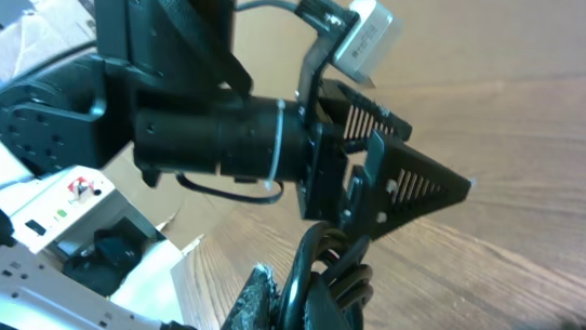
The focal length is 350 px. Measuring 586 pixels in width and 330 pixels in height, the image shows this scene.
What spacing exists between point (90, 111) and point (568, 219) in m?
0.50

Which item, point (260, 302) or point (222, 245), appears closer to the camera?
point (260, 302)

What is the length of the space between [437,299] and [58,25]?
857 mm

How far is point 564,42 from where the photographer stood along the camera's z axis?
572 millimetres

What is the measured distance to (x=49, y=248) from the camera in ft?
10.60

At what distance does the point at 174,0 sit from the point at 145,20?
20 millimetres

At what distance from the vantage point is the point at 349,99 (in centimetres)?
28.2

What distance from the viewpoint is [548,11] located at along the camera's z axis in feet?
1.84

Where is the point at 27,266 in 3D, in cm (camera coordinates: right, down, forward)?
(-27.1, 10.4, 36.2)

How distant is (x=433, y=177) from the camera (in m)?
0.20

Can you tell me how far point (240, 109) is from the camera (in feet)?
0.69

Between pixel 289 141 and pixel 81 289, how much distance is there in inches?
12.80

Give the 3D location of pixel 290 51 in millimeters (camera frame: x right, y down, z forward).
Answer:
(-7, -332, 1020)

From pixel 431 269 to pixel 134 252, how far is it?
337.0cm

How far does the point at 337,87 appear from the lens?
276mm

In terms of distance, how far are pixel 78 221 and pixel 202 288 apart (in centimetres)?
310.4

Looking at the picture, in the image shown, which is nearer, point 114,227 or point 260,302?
point 260,302

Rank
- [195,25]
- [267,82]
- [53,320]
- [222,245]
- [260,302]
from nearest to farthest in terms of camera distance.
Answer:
1. [260,302]
2. [195,25]
3. [53,320]
4. [222,245]
5. [267,82]

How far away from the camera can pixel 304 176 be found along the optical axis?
218 millimetres

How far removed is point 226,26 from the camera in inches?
7.08

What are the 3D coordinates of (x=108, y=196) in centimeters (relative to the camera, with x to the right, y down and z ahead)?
(-173.9, 29.6, 333.8)

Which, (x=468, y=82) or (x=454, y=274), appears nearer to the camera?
(x=454, y=274)

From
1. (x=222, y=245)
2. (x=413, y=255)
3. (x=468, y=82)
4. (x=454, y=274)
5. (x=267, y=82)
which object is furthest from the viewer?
(x=267, y=82)
